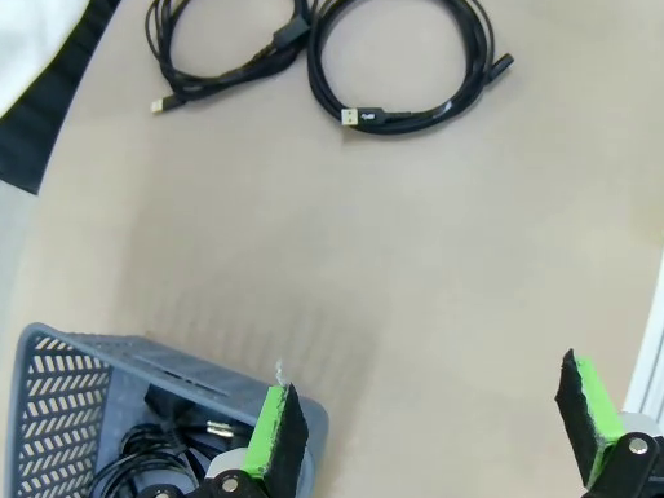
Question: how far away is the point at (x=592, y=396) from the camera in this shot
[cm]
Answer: 10.5 cm.

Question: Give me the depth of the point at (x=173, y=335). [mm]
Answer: 391 mm.

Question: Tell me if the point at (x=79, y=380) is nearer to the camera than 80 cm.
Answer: Yes.

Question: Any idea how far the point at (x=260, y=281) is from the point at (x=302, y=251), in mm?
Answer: 43 mm.

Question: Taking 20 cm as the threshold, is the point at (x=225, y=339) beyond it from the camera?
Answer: Yes.

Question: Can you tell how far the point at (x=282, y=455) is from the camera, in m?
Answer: 0.116 m.

